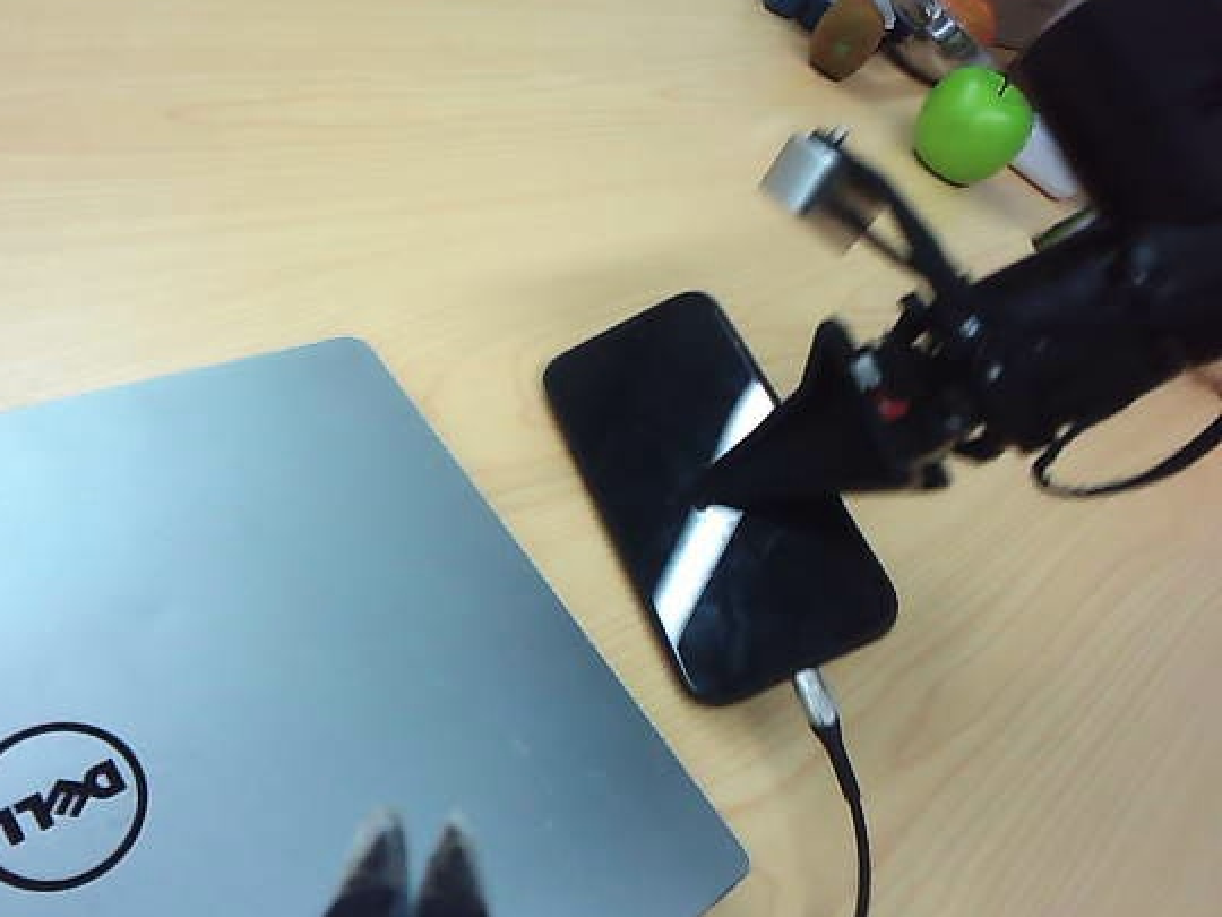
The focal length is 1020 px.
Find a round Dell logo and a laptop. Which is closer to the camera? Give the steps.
Round Dell logo: at (53, 802), depth ≈ 24.2 cm
Laptop: at (123, 644), depth ≈ 27.3 cm
Depths: 24.2 < 27.3
Closer: round Dell logo
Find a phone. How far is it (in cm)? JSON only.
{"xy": [761, 592], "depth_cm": 37.3}
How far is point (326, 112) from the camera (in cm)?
50.7
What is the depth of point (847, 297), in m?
0.603
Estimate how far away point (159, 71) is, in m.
0.472
